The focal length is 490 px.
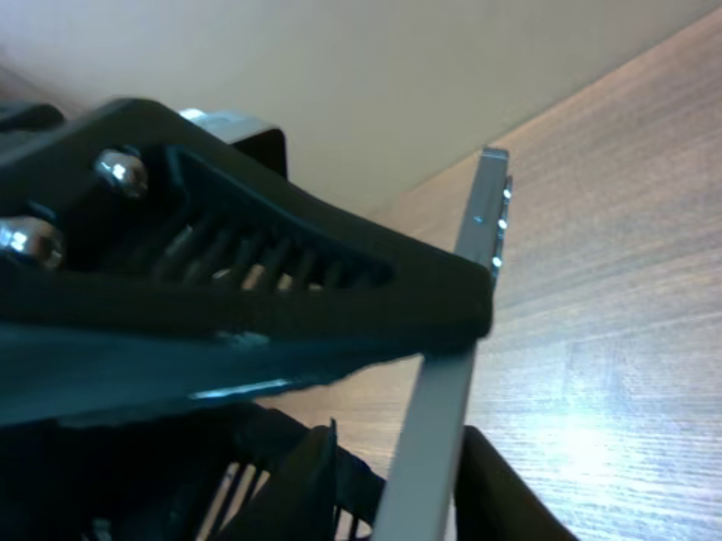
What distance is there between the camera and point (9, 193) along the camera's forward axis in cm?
6.6

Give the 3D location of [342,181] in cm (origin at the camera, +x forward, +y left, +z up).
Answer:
(73.8, 2.7, 13.4)

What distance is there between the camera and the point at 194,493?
0.423 feet

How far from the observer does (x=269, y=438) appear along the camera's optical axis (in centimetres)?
14.1

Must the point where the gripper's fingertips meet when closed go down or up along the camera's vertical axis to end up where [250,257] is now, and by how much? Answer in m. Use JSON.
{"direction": "up", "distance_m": 0.037}

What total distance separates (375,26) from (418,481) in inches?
20.43

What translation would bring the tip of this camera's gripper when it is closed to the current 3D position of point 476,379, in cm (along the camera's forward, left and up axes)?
(30.6, -9.0, -5.6)

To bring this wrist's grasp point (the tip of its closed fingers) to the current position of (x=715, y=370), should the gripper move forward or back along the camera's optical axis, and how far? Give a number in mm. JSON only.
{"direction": "forward", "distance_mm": 151}

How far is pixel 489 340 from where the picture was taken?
412 millimetres

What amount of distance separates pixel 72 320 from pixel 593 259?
36.6cm

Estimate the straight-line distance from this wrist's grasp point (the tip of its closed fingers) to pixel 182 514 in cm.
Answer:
6.5

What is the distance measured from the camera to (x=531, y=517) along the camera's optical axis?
5.9 centimetres

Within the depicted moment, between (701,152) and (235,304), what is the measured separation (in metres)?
0.371

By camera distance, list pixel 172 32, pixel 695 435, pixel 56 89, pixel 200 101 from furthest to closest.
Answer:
pixel 56 89
pixel 200 101
pixel 172 32
pixel 695 435

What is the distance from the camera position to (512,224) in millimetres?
467

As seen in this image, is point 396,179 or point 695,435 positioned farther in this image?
point 396,179

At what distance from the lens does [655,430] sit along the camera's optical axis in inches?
10.15

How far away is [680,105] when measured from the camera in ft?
1.168

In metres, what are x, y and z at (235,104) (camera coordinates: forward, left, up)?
(0.674, 0.169, 0.226)

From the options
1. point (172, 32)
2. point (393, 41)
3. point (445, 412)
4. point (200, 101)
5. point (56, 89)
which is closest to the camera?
point (445, 412)

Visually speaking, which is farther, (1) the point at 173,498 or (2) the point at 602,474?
(2) the point at 602,474

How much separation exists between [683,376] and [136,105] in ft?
0.954

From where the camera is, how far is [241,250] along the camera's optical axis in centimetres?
8.1

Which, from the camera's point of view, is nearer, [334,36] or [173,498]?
[173,498]

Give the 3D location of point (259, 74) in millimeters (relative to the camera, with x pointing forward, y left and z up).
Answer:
(608, 124, 241)

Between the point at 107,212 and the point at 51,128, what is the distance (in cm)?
2.0
